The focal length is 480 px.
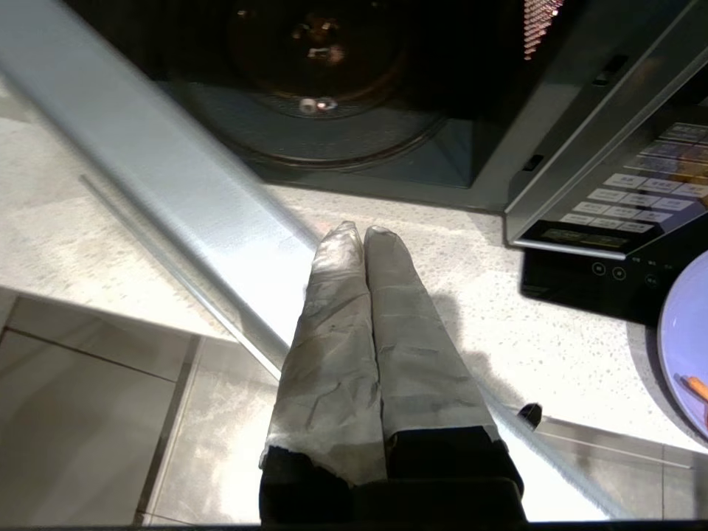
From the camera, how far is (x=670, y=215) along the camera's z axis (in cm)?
35.9

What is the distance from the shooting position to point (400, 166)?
419mm

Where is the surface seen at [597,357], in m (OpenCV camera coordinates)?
(0.215, 0.082, 0.442)

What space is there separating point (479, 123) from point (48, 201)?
40.5cm

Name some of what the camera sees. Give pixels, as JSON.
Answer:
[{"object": "open door", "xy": [167, 169]}]

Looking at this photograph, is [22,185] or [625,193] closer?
[625,193]

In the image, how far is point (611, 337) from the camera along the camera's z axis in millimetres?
449

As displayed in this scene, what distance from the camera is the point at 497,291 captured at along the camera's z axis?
453 mm

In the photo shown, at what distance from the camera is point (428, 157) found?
0.42m

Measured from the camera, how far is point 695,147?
0.29 m

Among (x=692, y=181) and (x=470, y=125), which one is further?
(x=470, y=125)

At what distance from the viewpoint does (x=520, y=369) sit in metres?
0.43

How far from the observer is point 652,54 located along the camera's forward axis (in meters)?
0.26

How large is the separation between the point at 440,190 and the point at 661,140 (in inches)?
6.76

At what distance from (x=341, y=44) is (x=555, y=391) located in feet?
1.20

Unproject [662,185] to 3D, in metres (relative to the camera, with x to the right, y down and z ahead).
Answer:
(0.197, -0.051, 0.323)

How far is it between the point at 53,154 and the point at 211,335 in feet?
0.82
